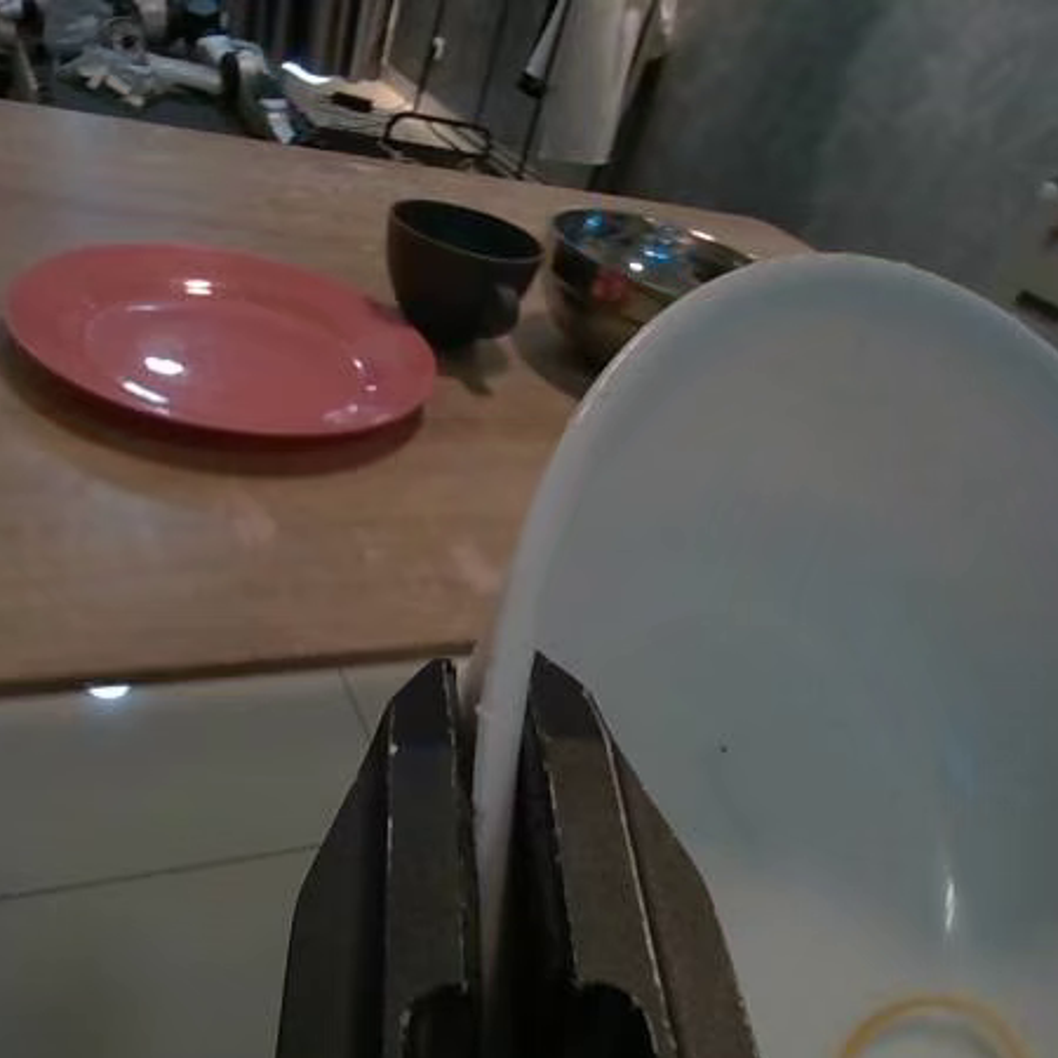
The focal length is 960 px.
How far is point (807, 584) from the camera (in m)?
0.14
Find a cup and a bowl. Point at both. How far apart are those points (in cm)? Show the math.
Cup: at (466, 264), depth: about 51.7 cm
Bowl: at (617, 264), depth: about 55.8 cm
Offset across the image: about 9.1 cm
Depth offset = 55.8 - 51.7 = 4.1 cm
Total distance = sqrt(offset across the image^2 + depth offset^2) = sqrt(9.1^2 + 4.1^2) = 10.0 cm
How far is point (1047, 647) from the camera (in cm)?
15.0
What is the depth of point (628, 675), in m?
0.13
